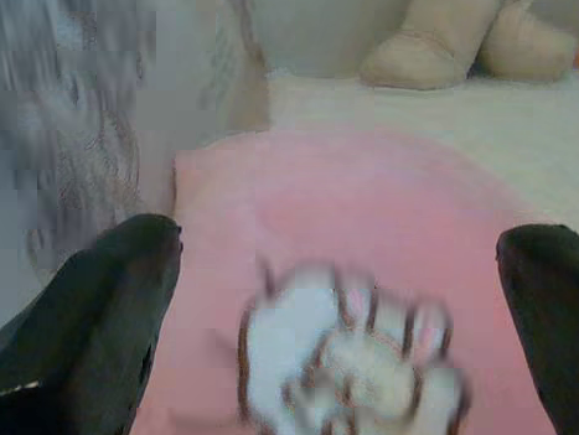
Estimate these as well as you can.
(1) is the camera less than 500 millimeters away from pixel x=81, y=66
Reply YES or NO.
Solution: YES
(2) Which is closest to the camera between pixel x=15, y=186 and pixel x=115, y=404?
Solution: Pixel x=115, y=404
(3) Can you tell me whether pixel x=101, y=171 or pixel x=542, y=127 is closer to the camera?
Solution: Pixel x=101, y=171
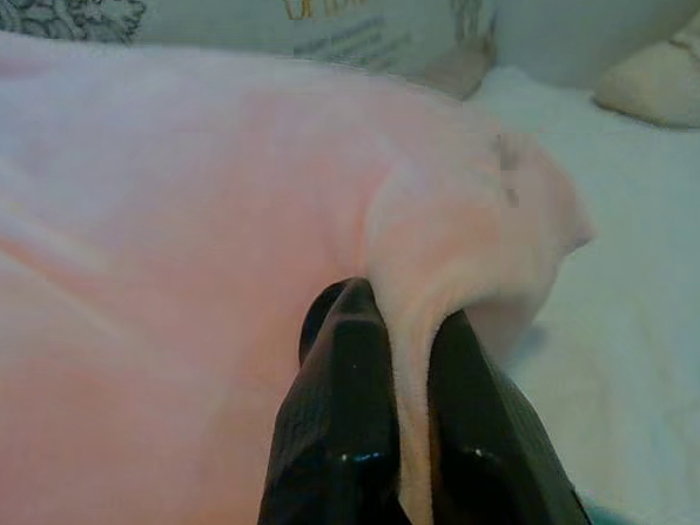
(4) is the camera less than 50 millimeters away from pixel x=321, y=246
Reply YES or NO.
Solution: NO
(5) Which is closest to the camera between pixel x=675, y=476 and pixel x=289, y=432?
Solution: Pixel x=289, y=432
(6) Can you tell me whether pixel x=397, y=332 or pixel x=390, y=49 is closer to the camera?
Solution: Pixel x=397, y=332
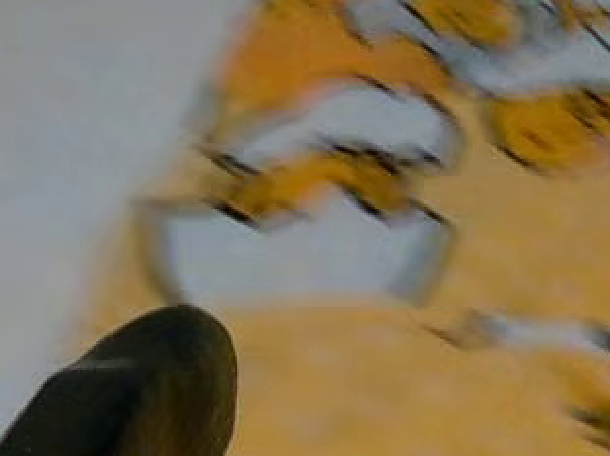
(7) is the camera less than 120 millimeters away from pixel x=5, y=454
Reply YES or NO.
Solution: YES
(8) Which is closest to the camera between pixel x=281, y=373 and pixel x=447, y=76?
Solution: Pixel x=281, y=373
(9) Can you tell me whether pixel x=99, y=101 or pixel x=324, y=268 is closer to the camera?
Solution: Pixel x=324, y=268
